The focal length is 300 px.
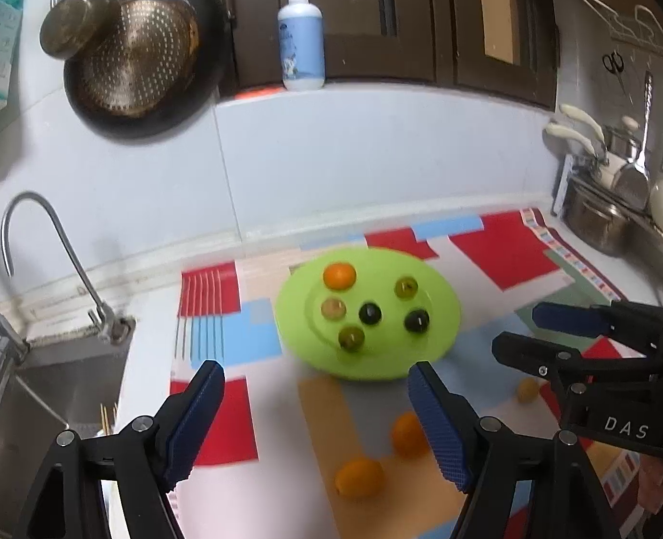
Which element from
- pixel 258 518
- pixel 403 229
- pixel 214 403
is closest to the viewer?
pixel 214 403

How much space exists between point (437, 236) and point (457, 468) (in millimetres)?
459

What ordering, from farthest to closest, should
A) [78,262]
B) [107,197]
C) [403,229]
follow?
[403,229] > [107,197] > [78,262]

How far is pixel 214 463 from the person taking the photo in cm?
20.3

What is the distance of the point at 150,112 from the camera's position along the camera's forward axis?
0.26 m

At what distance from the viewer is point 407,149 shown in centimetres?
42.3

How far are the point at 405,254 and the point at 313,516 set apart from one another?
372mm

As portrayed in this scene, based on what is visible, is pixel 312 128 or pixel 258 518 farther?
pixel 312 128

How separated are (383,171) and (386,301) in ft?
0.67

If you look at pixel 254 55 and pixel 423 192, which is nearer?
pixel 254 55

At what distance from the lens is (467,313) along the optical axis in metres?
0.34

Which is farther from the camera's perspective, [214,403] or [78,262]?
[78,262]

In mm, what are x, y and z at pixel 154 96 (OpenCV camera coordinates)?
(-195, -200, 248)

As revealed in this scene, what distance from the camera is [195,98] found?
28.1 centimetres

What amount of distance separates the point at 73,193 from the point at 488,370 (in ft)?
1.93

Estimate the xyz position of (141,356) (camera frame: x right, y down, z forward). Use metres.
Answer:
(-0.238, 0.107, 0.304)

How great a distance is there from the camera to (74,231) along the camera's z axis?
0.33 metres

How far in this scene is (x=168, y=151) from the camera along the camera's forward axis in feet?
1.06

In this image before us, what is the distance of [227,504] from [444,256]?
433mm

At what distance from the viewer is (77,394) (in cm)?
26.4

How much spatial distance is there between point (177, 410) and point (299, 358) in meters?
0.24

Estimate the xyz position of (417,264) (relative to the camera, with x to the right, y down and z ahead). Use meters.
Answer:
(0.119, -0.007, 0.395)

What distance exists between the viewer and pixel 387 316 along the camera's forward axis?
34.0cm
